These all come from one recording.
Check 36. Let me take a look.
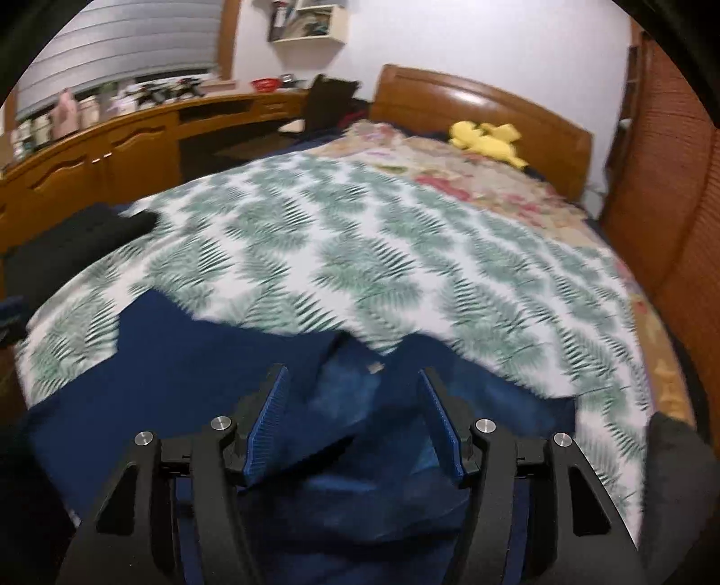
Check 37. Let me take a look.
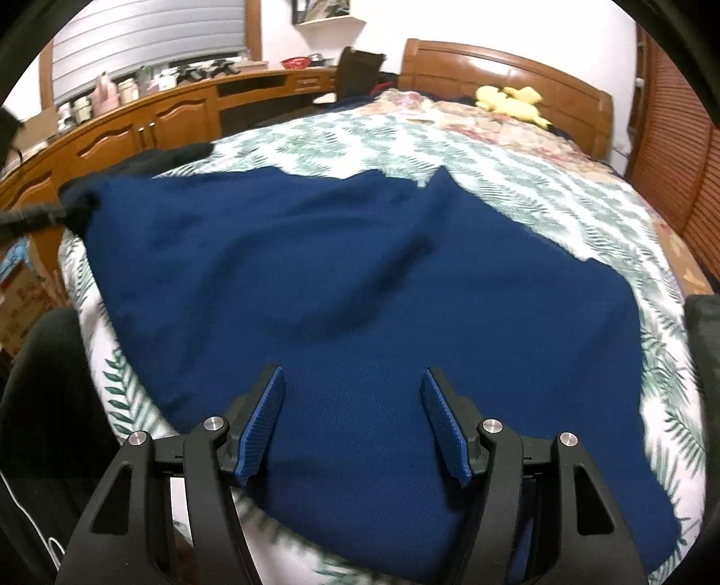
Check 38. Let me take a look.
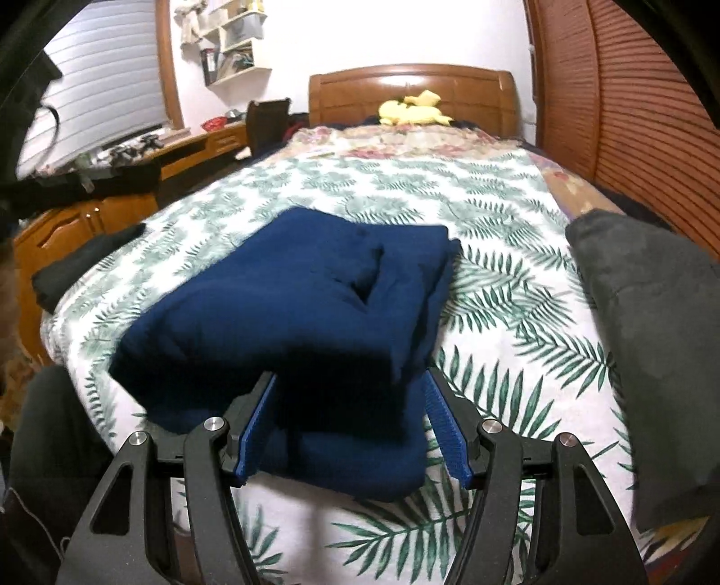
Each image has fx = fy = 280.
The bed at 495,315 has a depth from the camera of 9.4 in.
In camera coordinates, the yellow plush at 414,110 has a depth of 54.0 in.
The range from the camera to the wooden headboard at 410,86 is 55.3 in.
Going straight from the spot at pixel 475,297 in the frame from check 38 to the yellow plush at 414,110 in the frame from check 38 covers 63.3 in.
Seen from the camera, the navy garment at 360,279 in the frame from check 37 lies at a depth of 6.3 in.
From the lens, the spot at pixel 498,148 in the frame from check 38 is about 39.6 in away.
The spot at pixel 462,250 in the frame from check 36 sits 20.1 in from the camera.
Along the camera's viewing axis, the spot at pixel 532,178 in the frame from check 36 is 45.1 in out.
